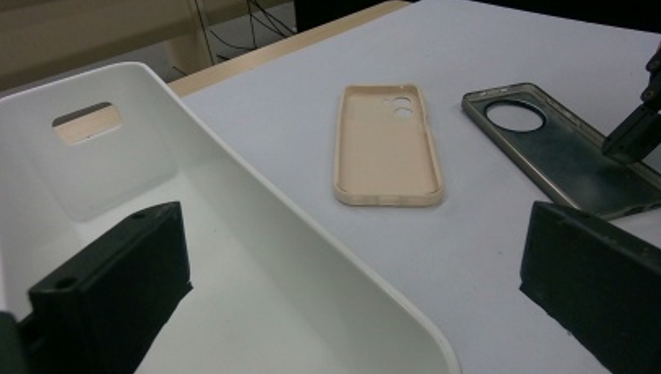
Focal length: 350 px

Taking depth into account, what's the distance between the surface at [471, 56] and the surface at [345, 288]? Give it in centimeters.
Around 40.7 cm
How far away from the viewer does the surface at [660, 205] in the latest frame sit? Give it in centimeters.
Around 24.9 cm
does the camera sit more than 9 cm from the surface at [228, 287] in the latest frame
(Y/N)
Y
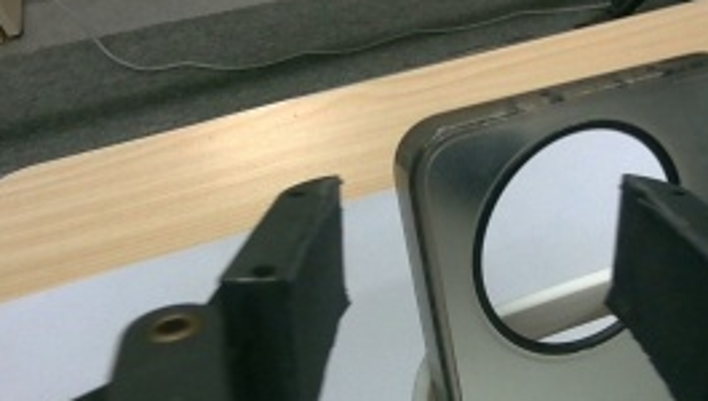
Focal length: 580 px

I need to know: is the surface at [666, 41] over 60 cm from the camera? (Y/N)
N
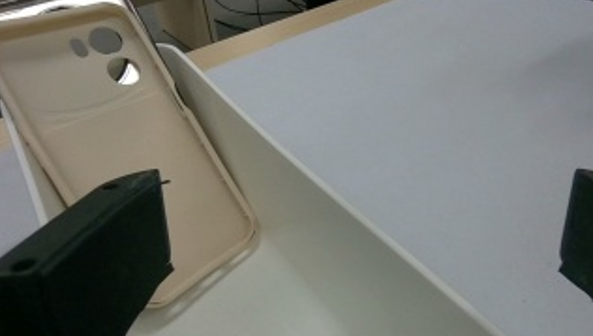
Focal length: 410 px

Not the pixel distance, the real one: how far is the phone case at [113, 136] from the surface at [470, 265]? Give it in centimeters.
Around 22.1 cm
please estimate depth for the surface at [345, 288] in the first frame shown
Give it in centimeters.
Around 13.0 cm
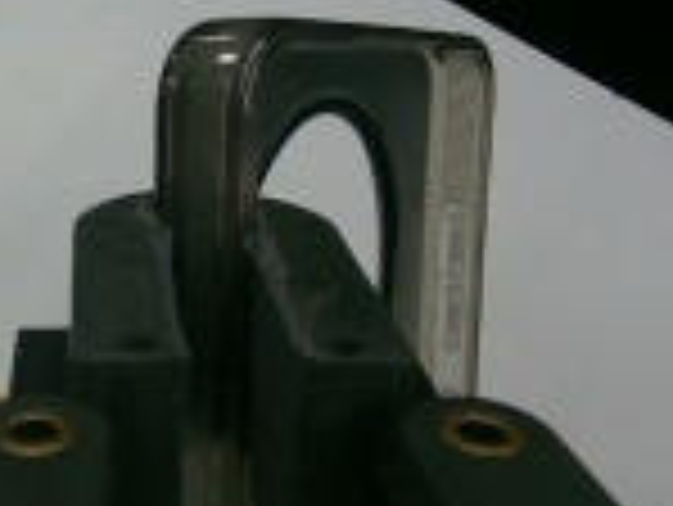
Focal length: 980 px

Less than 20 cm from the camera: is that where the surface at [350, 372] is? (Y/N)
Y
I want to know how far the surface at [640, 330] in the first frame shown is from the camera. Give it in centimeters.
Around 6.1 cm
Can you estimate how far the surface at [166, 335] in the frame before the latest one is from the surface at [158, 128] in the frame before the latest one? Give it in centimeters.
Around 11.6 cm
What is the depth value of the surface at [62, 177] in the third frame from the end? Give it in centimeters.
Around 32.5 cm
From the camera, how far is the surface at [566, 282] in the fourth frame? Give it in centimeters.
Around 39.8 cm
